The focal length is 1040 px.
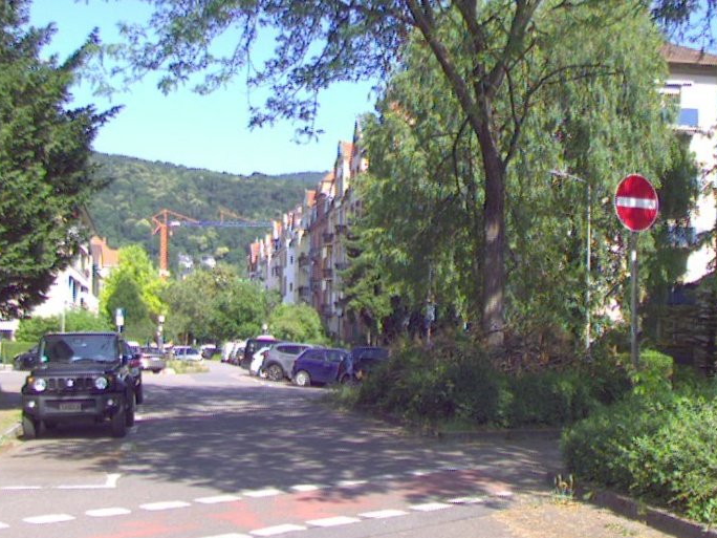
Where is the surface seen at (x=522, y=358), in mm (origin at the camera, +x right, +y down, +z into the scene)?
(2908, 1556, 18751)

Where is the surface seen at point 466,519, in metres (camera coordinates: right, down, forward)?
(0.90, 2.02, 8.66)

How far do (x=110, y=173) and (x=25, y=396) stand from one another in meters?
6.84

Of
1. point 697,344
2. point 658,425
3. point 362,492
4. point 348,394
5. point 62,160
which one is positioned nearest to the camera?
point 658,425

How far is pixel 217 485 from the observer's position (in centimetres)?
1058

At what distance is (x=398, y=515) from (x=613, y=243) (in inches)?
1351

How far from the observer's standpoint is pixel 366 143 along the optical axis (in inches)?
1700

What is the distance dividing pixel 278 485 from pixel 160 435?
5.93m

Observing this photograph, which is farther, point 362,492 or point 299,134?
point 299,134

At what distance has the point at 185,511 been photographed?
8.95 metres

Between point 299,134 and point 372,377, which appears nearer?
point 299,134

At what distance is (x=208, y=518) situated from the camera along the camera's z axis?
862 cm

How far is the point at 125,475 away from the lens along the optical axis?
11.2 m

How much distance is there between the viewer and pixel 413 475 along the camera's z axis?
444 inches

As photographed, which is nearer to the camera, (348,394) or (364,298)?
(348,394)

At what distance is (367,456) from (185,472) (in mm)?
2542

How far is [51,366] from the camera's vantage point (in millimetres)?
15957

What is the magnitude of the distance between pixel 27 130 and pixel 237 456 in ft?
26.3

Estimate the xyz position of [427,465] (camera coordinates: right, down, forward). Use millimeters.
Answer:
(791, 2207, 12093)

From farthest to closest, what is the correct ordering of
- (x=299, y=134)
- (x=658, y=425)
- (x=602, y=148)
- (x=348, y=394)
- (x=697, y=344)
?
(x=697, y=344) → (x=602, y=148) → (x=348, y=394) → (x=299, y=134) → (x=658, y=425)

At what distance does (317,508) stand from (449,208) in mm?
17022

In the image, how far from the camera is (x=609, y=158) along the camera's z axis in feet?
128

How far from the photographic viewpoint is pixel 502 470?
11858mm
